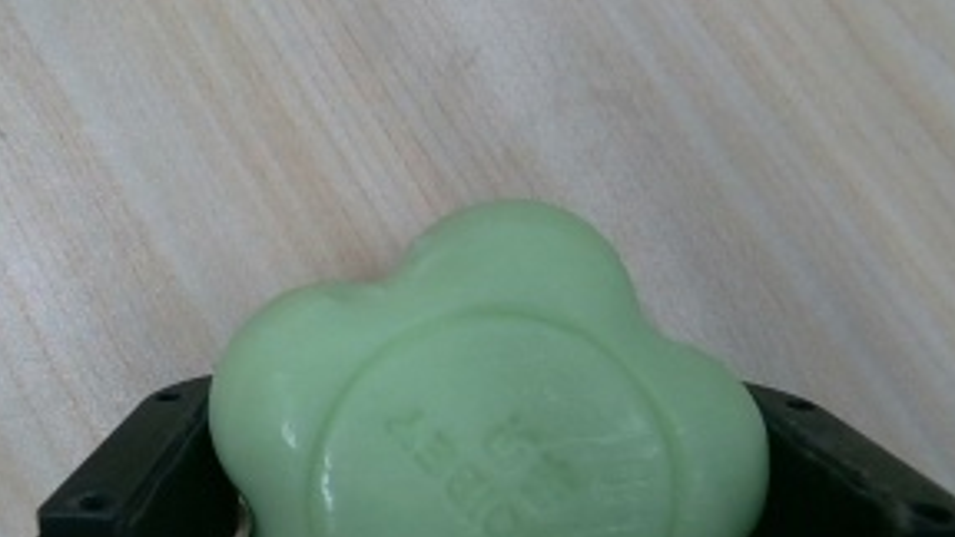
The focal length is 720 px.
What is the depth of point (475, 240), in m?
0.071
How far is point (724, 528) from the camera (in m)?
0.070
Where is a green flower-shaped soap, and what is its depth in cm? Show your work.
Position in the image: (495, 455)
Opposite edges: (237, 482), (764, 482)
Size in the image = 764 - 237 = 527 px
Physical size: about 5.2 cm
Distance = focal length * physical size / size in the image = 720 * 5.2 / 527 = 7.1 cm
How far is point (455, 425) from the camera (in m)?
0.066
